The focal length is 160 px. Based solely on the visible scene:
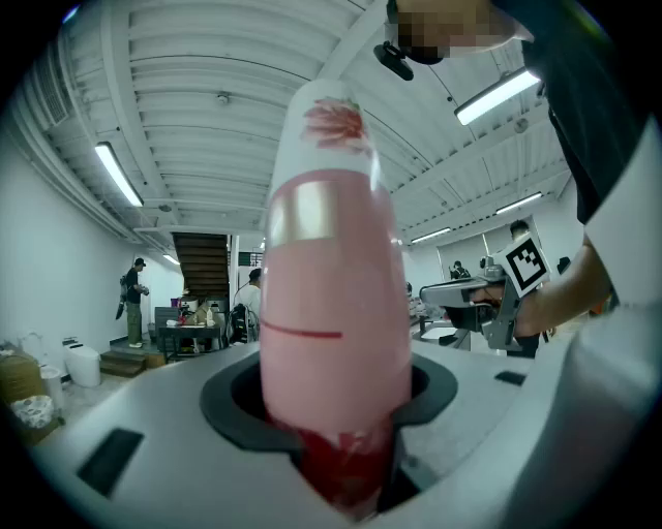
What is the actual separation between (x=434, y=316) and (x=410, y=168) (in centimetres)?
487.1

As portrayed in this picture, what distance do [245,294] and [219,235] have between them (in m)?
2.561

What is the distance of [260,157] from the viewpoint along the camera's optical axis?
1585mm

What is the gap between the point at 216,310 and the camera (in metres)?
3.195

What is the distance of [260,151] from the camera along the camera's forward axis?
1.493 m

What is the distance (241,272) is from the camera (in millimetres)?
4105

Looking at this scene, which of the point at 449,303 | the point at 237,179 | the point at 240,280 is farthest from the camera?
the point at 240,280

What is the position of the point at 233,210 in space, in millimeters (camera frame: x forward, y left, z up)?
(2584, 1811, 1009)

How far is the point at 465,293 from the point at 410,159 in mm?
2315

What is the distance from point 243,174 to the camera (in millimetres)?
1789

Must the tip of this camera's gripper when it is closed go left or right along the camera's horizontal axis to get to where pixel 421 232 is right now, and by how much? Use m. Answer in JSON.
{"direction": "right", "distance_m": 2.802}

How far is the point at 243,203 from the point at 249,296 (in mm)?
1800

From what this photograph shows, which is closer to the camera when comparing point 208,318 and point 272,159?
point 272,159

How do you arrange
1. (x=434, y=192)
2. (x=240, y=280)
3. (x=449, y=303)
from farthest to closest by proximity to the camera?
(x=240, y=280) → (x=434, y=192) → (x=449, y=303)

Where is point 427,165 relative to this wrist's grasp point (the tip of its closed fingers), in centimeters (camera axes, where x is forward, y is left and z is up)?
(170.2, -142.6, 147.6)

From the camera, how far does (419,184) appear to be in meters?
2.062

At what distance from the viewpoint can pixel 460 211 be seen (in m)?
3.002

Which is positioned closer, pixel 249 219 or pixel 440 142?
pixel 440 142

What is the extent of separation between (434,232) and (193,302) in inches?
254.41

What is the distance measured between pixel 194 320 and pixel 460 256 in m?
7.346

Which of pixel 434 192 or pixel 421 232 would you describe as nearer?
pixel 434 192

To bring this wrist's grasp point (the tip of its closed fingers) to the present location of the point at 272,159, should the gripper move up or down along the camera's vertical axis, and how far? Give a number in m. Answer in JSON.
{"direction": "up", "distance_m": 1.345}

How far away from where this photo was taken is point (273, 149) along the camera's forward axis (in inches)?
59.10

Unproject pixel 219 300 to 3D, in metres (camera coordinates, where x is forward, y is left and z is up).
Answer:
(3.279, 2.660, -0.900)

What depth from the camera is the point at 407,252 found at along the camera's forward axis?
5470mm

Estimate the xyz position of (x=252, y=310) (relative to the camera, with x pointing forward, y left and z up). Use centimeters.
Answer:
(148.6, 79.2, -49.3)

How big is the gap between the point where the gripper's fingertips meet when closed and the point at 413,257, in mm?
6083
